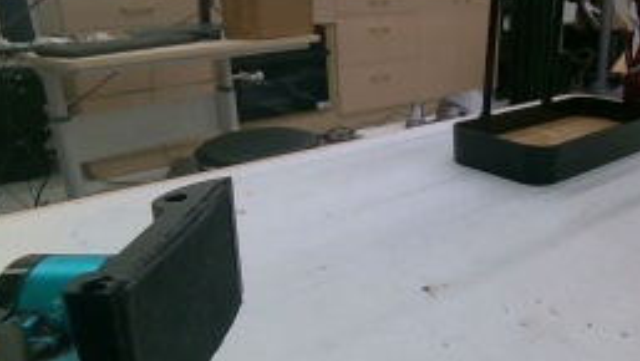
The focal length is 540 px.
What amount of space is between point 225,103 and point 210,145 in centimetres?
72.1

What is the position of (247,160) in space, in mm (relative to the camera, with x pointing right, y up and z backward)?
(-158, 45, -1260)

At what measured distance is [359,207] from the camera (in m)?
0.360

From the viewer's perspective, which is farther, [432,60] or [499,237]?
[432,60]

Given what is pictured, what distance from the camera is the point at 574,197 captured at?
1.144 ft

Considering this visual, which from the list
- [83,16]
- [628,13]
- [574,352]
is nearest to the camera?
[574,352]

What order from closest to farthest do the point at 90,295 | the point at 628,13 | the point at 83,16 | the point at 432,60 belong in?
the point at 90,295 → the point at 628,13 → the point at 83,16 → the point at 432,60

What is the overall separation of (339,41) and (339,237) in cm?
271.1

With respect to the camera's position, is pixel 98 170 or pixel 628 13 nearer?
pixel 628 13

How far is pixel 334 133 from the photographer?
2.970m

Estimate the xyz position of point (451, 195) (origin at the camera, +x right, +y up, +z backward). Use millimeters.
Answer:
(93, -10, -371)

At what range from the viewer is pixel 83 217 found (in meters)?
0.379

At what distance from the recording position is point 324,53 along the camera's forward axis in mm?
2941

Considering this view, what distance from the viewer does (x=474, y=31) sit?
3293 millimetres

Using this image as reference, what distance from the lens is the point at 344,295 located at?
0.258 meters

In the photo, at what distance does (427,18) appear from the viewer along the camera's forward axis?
10.212ft

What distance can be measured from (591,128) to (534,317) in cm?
32.8

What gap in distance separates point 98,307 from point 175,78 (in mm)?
2330

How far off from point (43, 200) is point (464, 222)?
2.210 m

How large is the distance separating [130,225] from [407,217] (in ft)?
0.574

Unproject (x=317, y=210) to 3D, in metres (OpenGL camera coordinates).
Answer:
(-0.001, -0.020, -0.362)

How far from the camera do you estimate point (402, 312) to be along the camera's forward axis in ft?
0.787

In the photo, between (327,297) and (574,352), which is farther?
(327,297)
